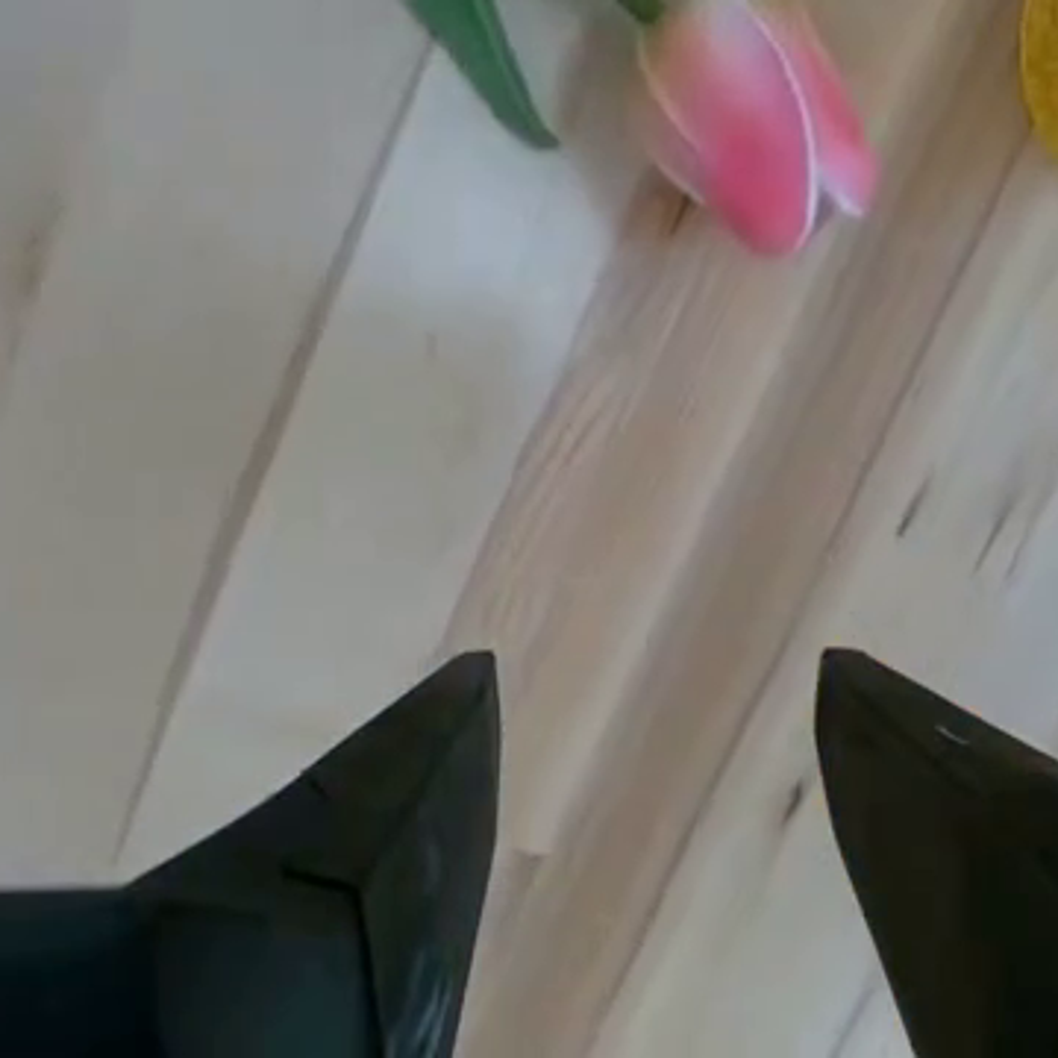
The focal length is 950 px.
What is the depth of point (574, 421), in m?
0.19
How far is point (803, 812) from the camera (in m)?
0.24
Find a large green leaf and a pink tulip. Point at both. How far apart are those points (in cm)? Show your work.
Large green leaf: pixel (489, 63), depth ≈ 16.2 cm
Pink tulip: pixel (750, 127), depth ≈ 14.6 cm
Gap across the image ≈ 4.6 cm
Depth gap = 16.2 − 14.6 = 1.6 cm
Total distance = √(gap across the image² + depth gap²) = √(4.6² + 1.6²) = 4.9 cm
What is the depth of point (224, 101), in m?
0.15
